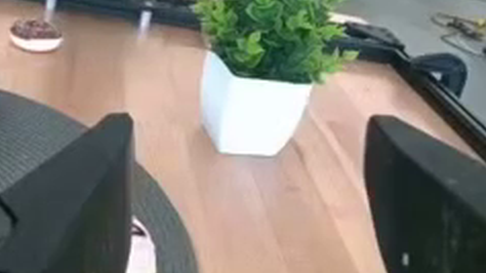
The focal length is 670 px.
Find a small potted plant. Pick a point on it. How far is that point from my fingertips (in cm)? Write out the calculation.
Where the fingertips would meet: pixel (242, 162), depth: about 10.9 cm
Small potted plant: pixel (271, 29), depth: about 47.2 cm
Forward = object depth - fingertip depth = 47.2 - 10.9 = 36.3 cm
Right of the fingertips: about 5.6 cm
Down from the fingertips: about -3.2 cm
Straight-line distance = sqrt(forward^2 + right^2 + down^2) = sqrt(36.3^2 + 5.6^2 + (-3.2)^2) = 36.9 cm
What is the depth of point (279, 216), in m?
0.45
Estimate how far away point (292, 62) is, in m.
0.48
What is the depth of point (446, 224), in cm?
8.2
